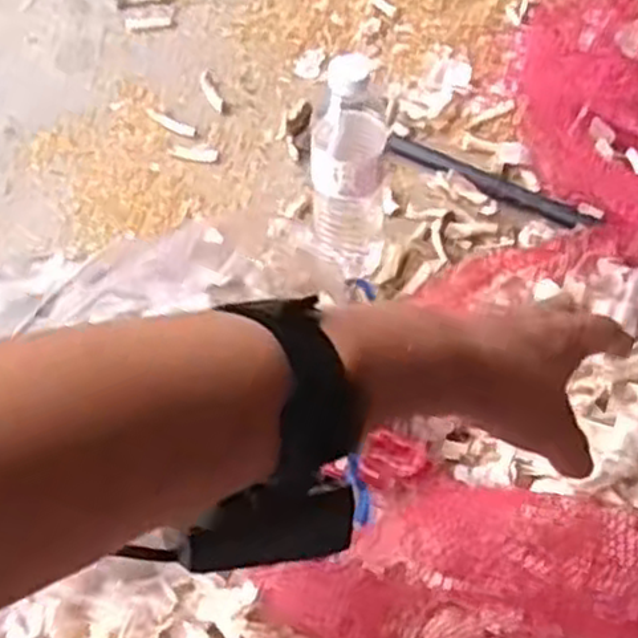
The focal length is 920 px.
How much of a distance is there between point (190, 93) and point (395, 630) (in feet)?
1.965

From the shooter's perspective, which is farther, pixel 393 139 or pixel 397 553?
pixel 393 139

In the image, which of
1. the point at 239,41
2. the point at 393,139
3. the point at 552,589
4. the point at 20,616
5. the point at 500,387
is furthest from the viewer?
the point at 239,41

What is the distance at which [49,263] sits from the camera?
842 mm

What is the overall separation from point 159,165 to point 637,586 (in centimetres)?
60.6

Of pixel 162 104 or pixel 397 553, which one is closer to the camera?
pixel 397 553

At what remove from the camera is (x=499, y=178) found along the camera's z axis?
0.894 metres

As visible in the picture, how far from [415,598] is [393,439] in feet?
0.385

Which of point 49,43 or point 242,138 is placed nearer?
point 242,138

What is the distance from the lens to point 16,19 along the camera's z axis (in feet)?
3.508

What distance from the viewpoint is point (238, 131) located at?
95.2cm

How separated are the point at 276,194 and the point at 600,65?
324 mm

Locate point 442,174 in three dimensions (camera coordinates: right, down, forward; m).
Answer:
(0.121, -0.142, 0.900)

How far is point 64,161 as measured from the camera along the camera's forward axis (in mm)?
952

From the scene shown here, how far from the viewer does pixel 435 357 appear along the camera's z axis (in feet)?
1.141

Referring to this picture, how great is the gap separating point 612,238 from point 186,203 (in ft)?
1.336

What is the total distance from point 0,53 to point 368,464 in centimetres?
68.1

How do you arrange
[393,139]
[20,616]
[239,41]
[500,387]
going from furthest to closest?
[239,41], [393,139], [20,616], [500,387]

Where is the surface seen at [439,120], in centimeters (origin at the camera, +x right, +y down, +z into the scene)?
(12.4, -20.4, 93.9)

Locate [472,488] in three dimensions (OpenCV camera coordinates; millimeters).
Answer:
(112, 124, 661)

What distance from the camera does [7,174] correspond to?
3.111 ft

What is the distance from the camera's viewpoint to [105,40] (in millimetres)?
1046

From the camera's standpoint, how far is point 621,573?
593 millimetres
